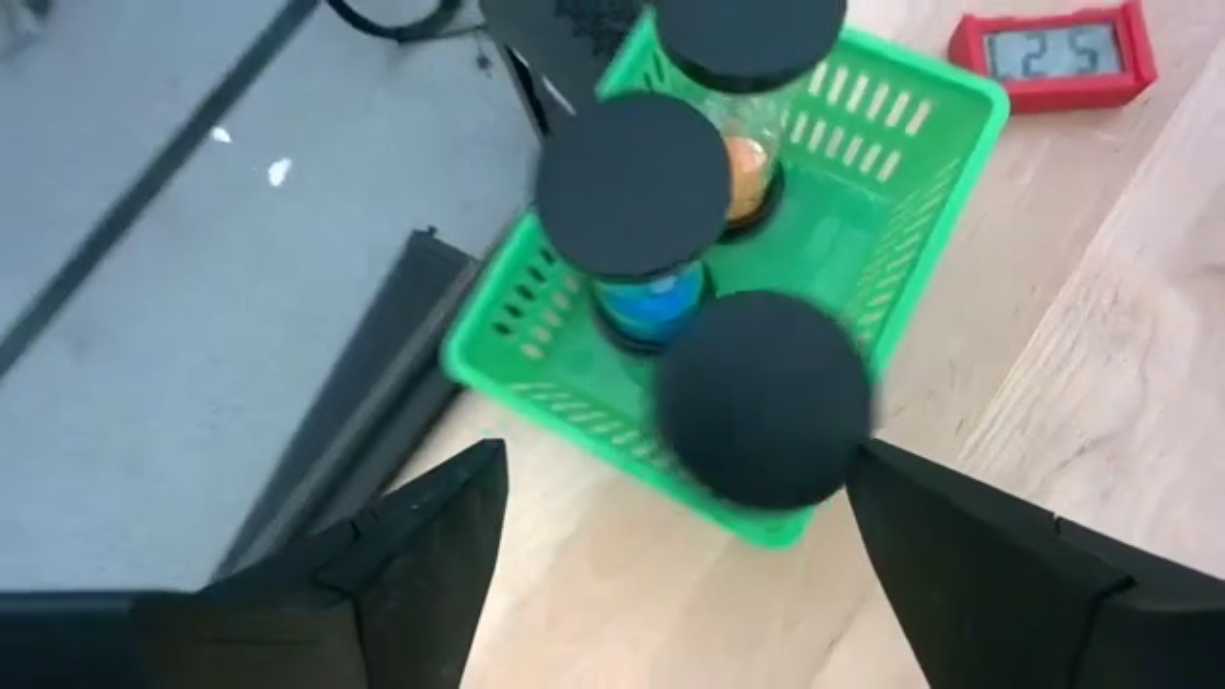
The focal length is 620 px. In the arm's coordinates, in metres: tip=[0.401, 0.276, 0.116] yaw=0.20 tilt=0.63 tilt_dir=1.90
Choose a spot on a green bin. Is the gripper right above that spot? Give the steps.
Green bin: pixel (900, 142)
Going straight down, the gripper lands at: (675, 466)
Error right in the image ≈ 0.076 m
Error up in the image ≈ 0.109 m
Image right, in the arm's axes = (cos(yaw), sin(yaw)) = (cos(0.20), sin(0.20)) = (0.980, 0.199)
Image up, in the arm's axes = (-sin(yaw), cos(yaw)) = (-0.199, 0.980)
Move = error right · image right + error up · image up = 0.076 · (0.980, 0.199) + 0.109 · (-0.199, 0.980) = (0.053, 0.122) m
Goal = tip + move = (0.401, 0.276) + (0.053, 0.122) = (0.454, 0.398) m
Distance to move = √(0.053² + 0.122²) = 0.133 m
Lined up (within 0.02 m)? 0.133 ≥ 0.02, so no
